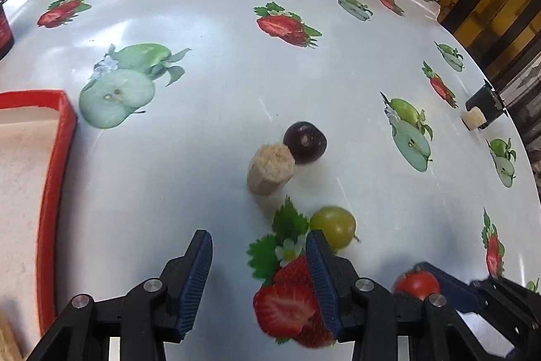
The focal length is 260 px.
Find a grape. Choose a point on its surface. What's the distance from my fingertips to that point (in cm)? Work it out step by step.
Where the fingertips would meet: at (257, 237), depth ≈ 13.1 cm
Grape: at (306, 143), depth ≈ 15.8 cm
Ahead = object depth − fingertip depth = 15.8 − 13.1 = 2.7 cm
Right of the fingertips ≈ 3.1 cm
Down from the fingertips ≈ -5.2 cm
Distance = √(ahead² + right² + down²) = √(2.7² + 3.1² + (-5.2)²) = 6.6 cm
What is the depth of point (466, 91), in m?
0.350
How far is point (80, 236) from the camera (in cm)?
11.7
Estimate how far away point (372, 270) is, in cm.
15.4
